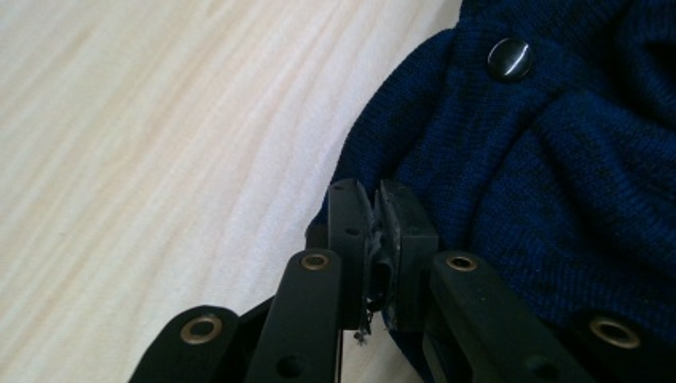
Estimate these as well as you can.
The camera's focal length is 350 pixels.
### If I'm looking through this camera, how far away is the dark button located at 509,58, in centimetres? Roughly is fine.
It's roughly 10 cm from the lens.

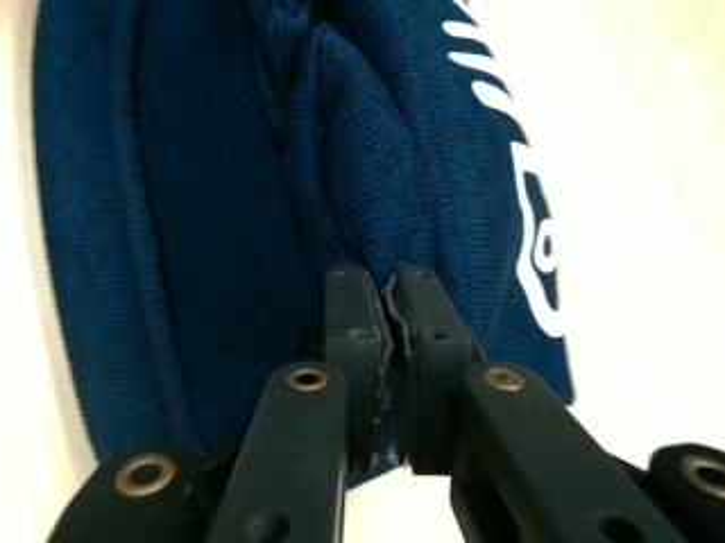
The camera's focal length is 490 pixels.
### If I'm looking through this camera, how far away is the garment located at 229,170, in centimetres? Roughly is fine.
It's roughly 18 cm from the lens.

